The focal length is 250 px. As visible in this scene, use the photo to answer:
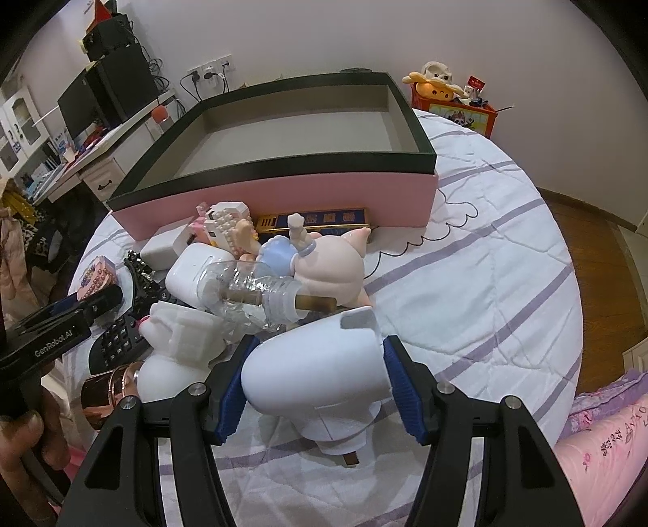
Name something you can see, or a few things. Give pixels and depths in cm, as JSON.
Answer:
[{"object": "white plug adapter", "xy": [316, 365], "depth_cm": 8.2}]

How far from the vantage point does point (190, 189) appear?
0.512 ft

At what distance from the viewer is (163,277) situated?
0.175m

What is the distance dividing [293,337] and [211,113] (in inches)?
14.85

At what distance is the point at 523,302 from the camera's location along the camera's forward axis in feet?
0.408

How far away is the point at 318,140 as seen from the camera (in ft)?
0.798

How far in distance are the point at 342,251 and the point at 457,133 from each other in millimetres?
245

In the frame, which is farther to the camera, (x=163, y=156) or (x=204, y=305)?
(x=163, y=156)

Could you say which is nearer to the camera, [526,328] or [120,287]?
[526,328]

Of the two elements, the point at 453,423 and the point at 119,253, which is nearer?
the point at 453,423

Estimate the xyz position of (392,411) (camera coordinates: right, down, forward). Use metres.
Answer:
(0.037, 0.067, 0.109)

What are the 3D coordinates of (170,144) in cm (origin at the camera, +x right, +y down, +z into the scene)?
(-19.0, -17.0, 24.4)

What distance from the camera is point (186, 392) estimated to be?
7.0 cm

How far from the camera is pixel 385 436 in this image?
103mm

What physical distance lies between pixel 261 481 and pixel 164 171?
1.051 ft

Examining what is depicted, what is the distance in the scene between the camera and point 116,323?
0.148 meters

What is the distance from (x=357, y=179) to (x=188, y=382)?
14.6cm

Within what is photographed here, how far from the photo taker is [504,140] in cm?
87.6
